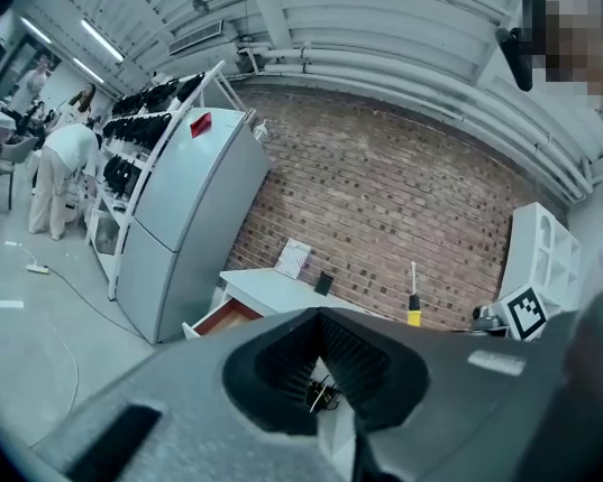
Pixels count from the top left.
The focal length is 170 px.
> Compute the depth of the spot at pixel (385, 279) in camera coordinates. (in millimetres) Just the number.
1113
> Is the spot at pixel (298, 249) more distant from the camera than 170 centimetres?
no
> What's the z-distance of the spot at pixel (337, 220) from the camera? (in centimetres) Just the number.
122.8
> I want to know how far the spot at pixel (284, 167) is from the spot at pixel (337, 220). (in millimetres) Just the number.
648
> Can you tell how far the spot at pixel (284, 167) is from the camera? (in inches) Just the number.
53.9
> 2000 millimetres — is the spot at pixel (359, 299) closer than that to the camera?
yes
